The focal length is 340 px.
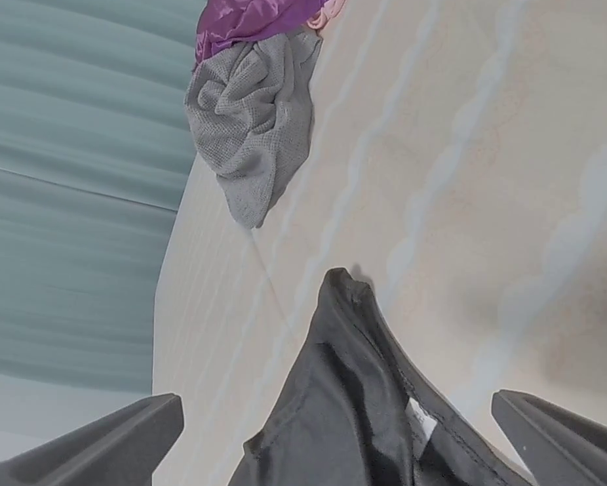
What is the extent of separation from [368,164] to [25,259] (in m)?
2.070

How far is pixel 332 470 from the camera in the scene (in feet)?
0.559

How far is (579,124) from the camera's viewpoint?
0.102 metres

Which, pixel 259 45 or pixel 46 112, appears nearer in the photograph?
pixel 259 45

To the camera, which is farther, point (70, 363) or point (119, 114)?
point (70, 363)

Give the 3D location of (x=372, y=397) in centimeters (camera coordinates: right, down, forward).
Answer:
(3.5, 8.0, 16.5)

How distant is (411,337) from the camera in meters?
0.164

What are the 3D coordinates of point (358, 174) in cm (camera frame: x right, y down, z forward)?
(3.9, -4.8, 23.3)

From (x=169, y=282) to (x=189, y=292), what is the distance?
41.9cm

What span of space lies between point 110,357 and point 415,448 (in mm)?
2515

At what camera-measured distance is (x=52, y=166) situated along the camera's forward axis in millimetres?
1382

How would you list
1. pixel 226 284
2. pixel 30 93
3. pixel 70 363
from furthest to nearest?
pixel 70 363, pixel 30 93, pixel 226 284

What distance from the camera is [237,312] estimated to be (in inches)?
15.99

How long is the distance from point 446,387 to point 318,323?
9.5cm

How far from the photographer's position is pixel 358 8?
28.9 centimetres

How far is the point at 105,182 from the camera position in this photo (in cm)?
151.0

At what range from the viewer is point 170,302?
0.994 m

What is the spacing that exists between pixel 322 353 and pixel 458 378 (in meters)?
0.088

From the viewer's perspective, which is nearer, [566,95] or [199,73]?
[566,95]

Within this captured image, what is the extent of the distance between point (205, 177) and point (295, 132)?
2.056ft

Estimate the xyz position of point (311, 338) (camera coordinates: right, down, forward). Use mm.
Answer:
(5, 64, 223)

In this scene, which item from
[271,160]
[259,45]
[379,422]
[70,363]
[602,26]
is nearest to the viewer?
[602,26]

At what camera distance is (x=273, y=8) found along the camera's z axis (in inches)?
13.35
